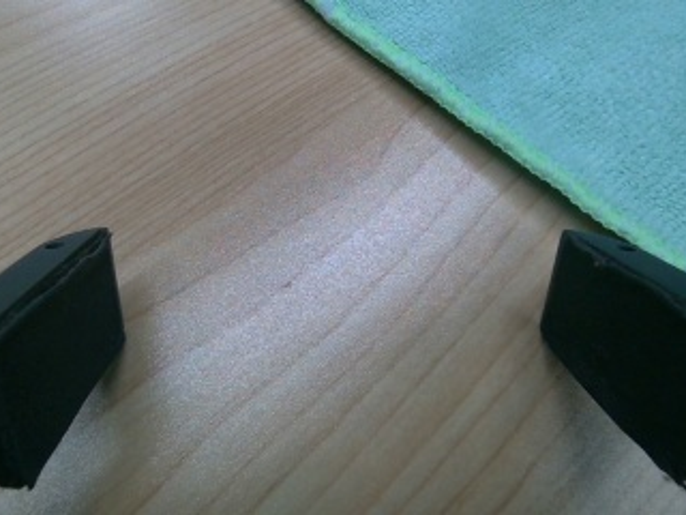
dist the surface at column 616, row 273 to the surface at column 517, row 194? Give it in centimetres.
Somewhere around 4.5cm.
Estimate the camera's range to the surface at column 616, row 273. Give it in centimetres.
That's 7.6cm.
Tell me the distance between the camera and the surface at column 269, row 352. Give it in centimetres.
Depth: 9.6cm.
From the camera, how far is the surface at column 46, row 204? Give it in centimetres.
I'd estimate 10.4cm.
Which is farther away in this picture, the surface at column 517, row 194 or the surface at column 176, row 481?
The surface at column 517, row 194.
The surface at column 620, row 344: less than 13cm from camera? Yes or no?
Yes
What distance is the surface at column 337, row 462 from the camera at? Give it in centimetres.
That's 8.9cm.
